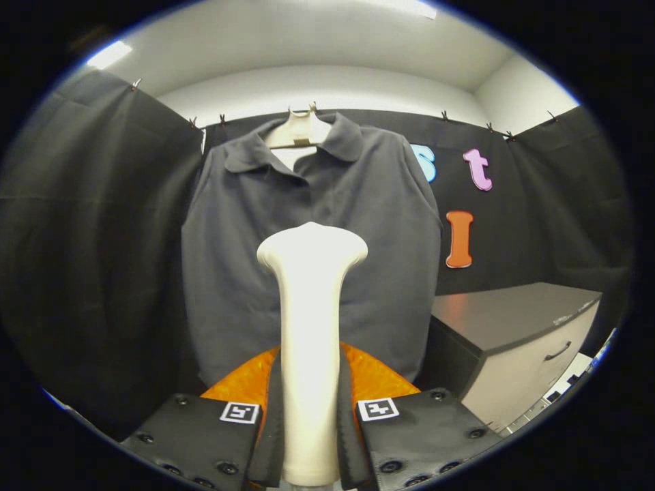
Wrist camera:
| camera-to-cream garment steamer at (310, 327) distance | 117 mm |
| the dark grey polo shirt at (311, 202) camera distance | 356 mm |
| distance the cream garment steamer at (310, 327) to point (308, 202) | 274 mm |
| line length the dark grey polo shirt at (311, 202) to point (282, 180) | 66 mm |
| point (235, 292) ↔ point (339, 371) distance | 284 mm |
